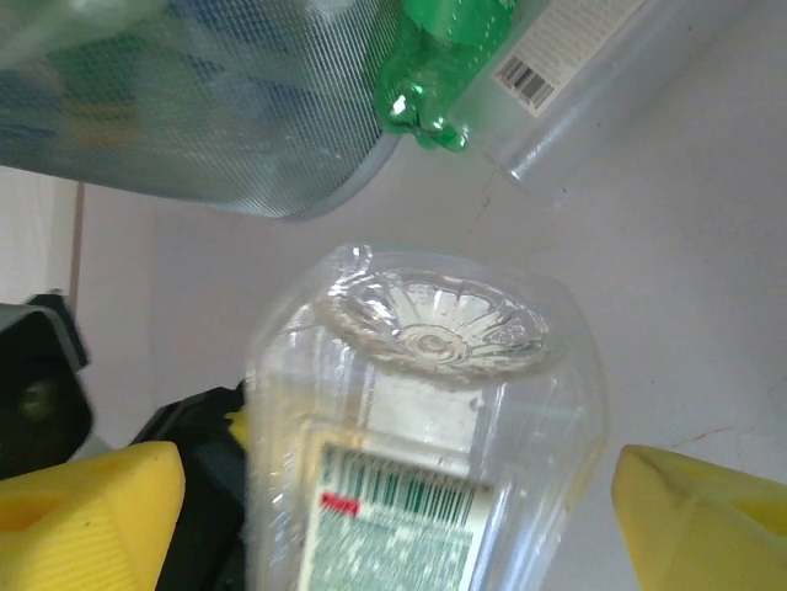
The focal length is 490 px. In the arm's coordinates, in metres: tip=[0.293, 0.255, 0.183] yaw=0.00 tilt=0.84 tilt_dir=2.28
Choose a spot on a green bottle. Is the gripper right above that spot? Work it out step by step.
Green bottle: at (446, 37)
Spot straight below the gripper: (601, 407)
Error right in the picture ~ -0.052 m
Error up in the picture ~ 0.181 m
Picture right, in the arm's axes = (cos(yaw), sin(yaw)) = (cos(0.00), sin(0.00)) = (1.000, 0.000)
Picture up, in the arm's axes = (-sin(yaw), cos(yaw)) = (0.000, 1.000)
Move = error right * picture right + error up * picture up = -0.052 * (1.000, 0.000) + 0.181 * (0.000, 1.000) = (-0.052, 0.181) m
New position = tip + move = (0.293, 0.255) + (-0.052, 0.181) = (0.241, 0.436) m
Distance to move = sqrt((-0.052)**2 + 0.181**2) = 0.188 m
Lined up (within 0.02 m)? 0.188 >= 0.02, so no
